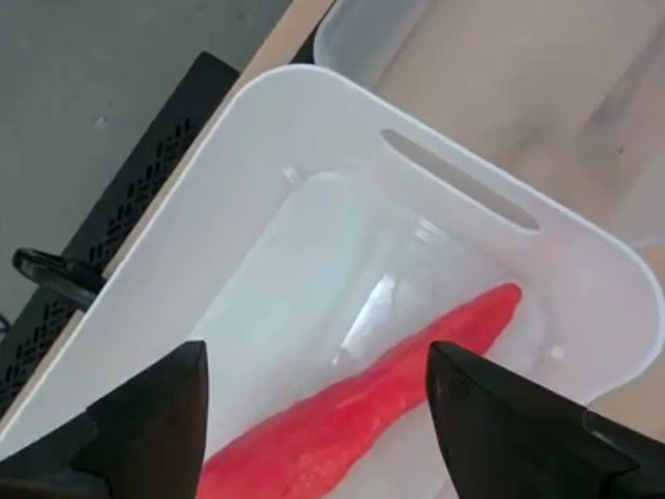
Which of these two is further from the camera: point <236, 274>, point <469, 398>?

point <236, 274>

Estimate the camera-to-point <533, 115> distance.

approximately 24.1cm

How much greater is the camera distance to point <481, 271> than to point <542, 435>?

approximately 16.1cm

